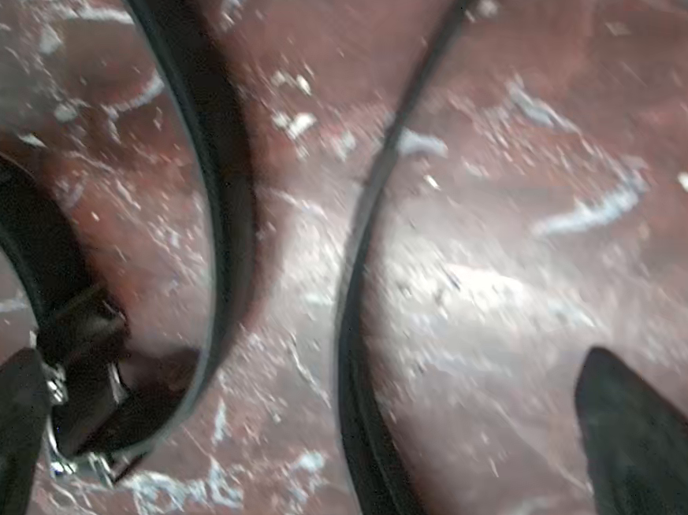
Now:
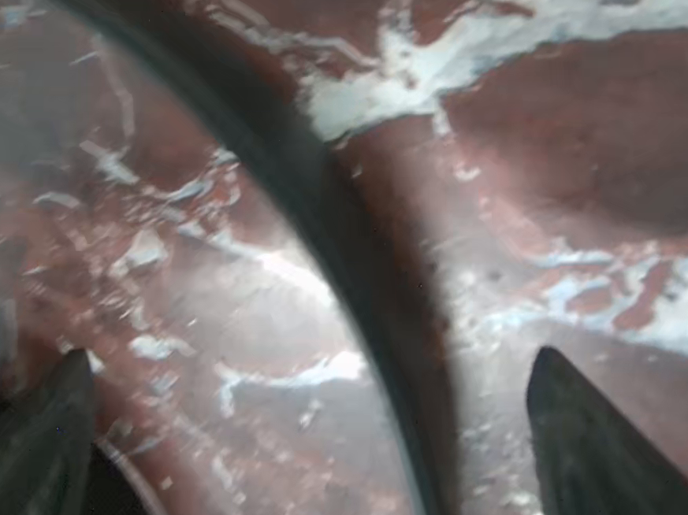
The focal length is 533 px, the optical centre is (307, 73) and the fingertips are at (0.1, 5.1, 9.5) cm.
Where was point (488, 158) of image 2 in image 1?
out of view
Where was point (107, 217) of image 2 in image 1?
[24, 29]
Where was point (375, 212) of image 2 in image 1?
out of view
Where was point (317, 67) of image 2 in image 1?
out of view
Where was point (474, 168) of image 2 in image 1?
out of view
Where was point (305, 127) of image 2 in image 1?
out of view
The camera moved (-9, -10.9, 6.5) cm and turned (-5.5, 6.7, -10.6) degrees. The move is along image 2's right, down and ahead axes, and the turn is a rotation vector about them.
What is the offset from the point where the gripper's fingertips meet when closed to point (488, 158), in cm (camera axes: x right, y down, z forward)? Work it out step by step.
Same point in image 1: out of view, so can't triangulate
Depth by eye ~ 12.3 cm
Right of the camera ~ 4.2 cm
Down from the camera ~ 1.8 cm
Offset = (right, down, depth) - fingertips = (4.2, 1.8, 12.3) - (0.1, 5.1, 9.5) = (4.1, -3.3, 2.8) cm
If I closed now, would that point be between the fingertips? no
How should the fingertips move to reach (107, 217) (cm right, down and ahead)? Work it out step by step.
Same point in image 1: (24, 29)
Lens distortion: small
Corrected for the turn = (24, 29) rotated by (5.5, -6.7, 10.6) degrees = (-48, -91)
Parallax in y = -91 - 217 = -308 px
Pixels from centre = -91 - 73 = -164 px
Depth = (focal length * move down - pixels from centre * move ahead) / parallax = (533 * (-10.9) - (-164) * 6.5) / (-308) = (-5809.7 - (-1066)) / (-308) = -4743.7 / (-308) = 15.4 cm
Right of the camera ~ -5.8 cm
Down from the camera ~ 3.9 cm
Offset = (right, down, depth) - fingertips = (-5.8, 3.9, 15.4) - (0.1, 5.1, 9.5) = (-5.9, -1.2, 5.9) cm
If I closed now, would that point be between the fingertips? no
